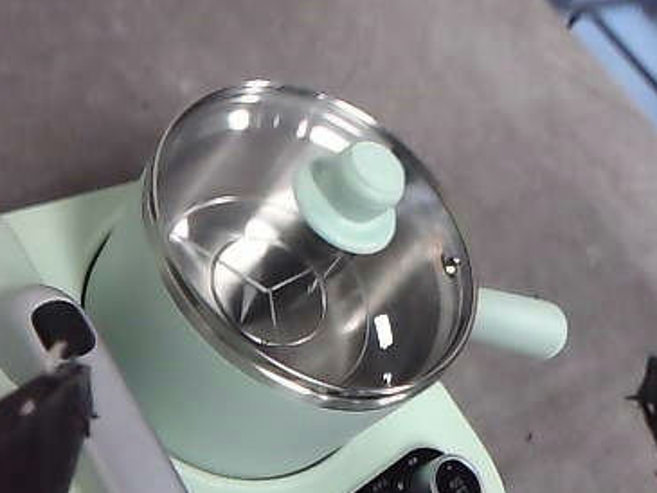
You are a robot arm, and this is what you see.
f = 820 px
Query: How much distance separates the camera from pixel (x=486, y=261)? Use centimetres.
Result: Depth: 62.9 cm.
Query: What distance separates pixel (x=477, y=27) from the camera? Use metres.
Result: 0.833 m from the camera.
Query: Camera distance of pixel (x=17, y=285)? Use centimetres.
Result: Somewhere near 33.3 cm.
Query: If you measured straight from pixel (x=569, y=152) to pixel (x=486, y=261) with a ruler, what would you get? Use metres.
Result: About 0.217 m, straight-line.
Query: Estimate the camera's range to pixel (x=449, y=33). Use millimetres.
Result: That's 798 mm.
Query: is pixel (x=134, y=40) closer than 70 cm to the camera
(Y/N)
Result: Y.
